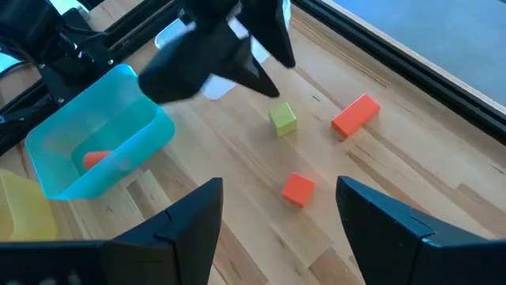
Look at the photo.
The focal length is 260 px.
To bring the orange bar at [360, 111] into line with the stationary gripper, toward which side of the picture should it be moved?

Left.

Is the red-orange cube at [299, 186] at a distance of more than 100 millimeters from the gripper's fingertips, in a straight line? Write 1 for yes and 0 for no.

1

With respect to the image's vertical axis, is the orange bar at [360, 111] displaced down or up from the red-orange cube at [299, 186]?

Up.

